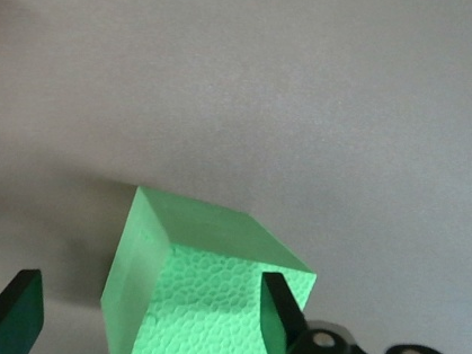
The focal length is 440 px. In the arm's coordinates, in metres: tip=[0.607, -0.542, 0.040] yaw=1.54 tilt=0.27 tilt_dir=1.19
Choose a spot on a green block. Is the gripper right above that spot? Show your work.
Green block: pixel (180, 298)
Going straight down, the gripper lands at: (150, 301)
Gap right in the picture ≈ 0.007 m
Gap up in the picture ≈ 0.011 m
Picture right, in the arm's axes = (cos(yaw), sin(yaw)) = (cos(1.54), sin(1.54)) = (0.031, 1.000)
Picture up, in the arm's axes = (-sin(yaw), cos(yaw)) = (-1.000, 0.031)
Move = gap right · picture right + gap up · picture up = 0.007 · (0.031, 1.000) + 0.011 · (-1.000, 0.031) = (-0.011, 0.007) m
New position = tip + move = (0.607, -0.542) + (-0.011, 0.007) = (0.596, -0.535) m
Distance to move = √((-0.011)² + 0.007²) = 0.013 m
Lined up (within 0.02 m)? 0.013 < 0.02, so yes
